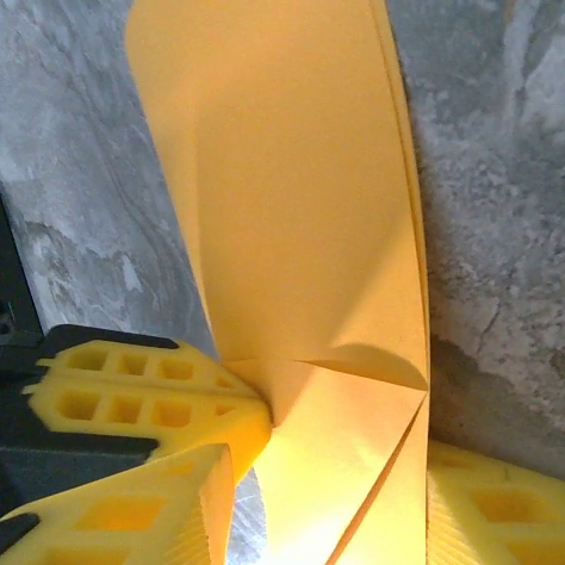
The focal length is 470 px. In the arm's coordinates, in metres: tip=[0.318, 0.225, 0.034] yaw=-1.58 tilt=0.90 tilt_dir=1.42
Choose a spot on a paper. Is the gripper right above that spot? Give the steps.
Paper: at (272, 100)
Where the gripper would land: (374, 430)
Offset right in the image ≈ -0.030 m
Offset up in the image ≈ 0.070 m
Image right, in the arm's axes = (cos(yaw), sin(yaw)) = (cos(-1.58), sin(-1.58)) = (-0.009, -1.000)
Image up, in the arm's axes = (-sin(yaw), cos(yaw)) = (1.000, -0.009)
Move = offset right × image right + offset up × image up = -0.030 × (-0.009, -1.000) + 0.070 × (1.000, -0.009) = (0.070, 0.029) m
Target = tip + move = (0.318, 0.225) + (0.070, 0.029) = (0.388, 0.254) m
Length of the move = √(0.070² + 0.029²) = 0.076 m
Lined up (within 0.02 m)? 0.076 ≥ 0.02, so no
